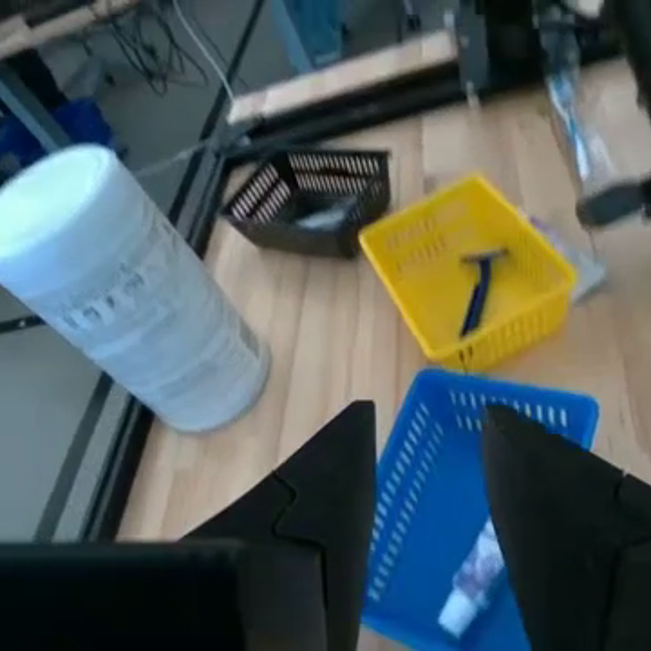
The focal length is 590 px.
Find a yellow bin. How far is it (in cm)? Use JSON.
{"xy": [463, 223], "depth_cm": 49.4}
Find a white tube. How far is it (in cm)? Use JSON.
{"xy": [474, 579], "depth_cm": 32.1}
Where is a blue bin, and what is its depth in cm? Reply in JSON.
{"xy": [431, 516], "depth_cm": 37.2}
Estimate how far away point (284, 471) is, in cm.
7.7
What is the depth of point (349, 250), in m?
0.546
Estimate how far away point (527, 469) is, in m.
0.081
